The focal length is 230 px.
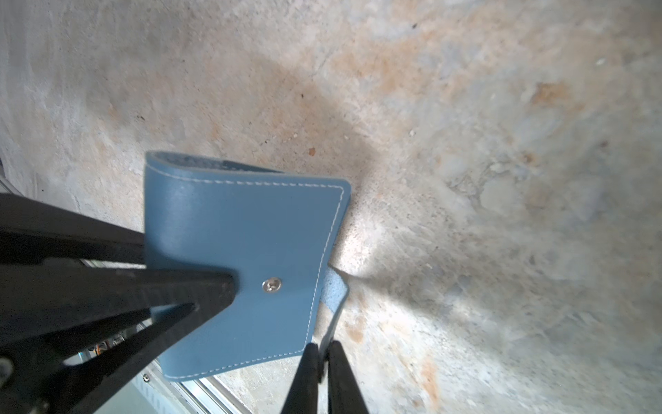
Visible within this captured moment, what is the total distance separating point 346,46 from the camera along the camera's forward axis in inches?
3.87

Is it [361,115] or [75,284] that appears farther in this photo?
[361,115]

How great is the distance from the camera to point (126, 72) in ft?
0.551

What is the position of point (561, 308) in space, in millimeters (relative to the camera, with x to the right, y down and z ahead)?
(91, 29, 87)

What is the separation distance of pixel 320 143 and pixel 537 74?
8.0 cm

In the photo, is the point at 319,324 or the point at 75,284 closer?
the point at 75,284

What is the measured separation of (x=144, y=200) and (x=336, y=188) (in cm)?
6.7

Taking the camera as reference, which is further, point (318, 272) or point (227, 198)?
point (318, 272)

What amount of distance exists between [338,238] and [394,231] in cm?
2.9

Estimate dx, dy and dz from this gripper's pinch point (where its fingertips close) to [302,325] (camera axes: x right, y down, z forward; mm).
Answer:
(-8, 1, 33)

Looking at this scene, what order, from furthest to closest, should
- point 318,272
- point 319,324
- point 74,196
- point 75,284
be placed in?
1. point 74,196
2. point 319,324
3. point 318,272
4. point 75,284

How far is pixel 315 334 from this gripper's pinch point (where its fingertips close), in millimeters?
54

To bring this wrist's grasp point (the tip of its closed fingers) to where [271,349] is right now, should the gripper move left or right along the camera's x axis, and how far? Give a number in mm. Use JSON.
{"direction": "left", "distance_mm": 25}

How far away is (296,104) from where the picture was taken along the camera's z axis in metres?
0.115

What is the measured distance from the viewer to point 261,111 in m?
0.125

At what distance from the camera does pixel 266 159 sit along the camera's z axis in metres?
0.131

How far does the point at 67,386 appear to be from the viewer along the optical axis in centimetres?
8.0

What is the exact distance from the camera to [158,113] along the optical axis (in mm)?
163

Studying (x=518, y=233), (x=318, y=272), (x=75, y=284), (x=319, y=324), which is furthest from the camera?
(x=319, y=324)

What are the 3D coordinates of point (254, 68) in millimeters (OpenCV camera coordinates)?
(-34, -75, 120)

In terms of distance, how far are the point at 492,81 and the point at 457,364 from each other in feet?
0.368

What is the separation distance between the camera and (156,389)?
0.273m

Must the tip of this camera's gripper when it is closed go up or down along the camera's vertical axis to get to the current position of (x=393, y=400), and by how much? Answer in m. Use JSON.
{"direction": "down", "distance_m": 0.043}

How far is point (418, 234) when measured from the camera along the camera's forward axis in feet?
0.339

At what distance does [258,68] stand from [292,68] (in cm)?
2.1

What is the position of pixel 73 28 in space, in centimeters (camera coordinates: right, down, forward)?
(-19.3, -14.5, 18.3)

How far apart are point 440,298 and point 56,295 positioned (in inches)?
5.26
